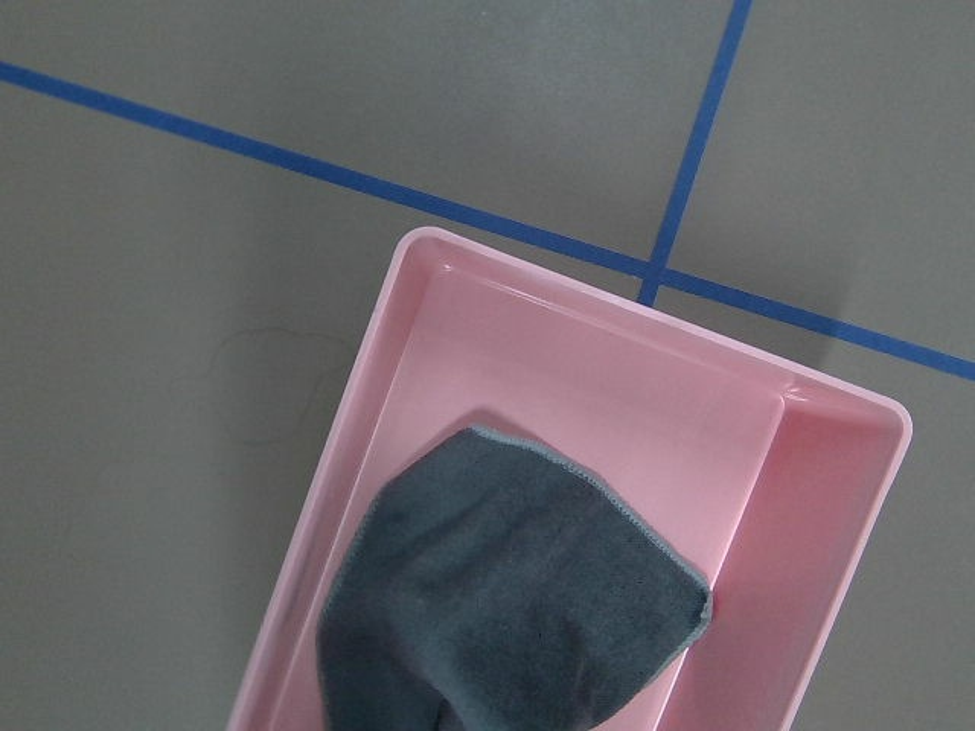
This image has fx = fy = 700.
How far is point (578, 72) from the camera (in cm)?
39.5
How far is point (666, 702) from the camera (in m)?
0.428
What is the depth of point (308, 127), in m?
0.395
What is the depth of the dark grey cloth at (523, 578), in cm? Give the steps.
True span ≈ 21.6 cm
Edges: (337, 578), (703, 578)
Apparent span = 703 - 337 = 366 px
Depth = focal length · true span / apparent span = 700 · 21.6 / 366 = 41.3 cm
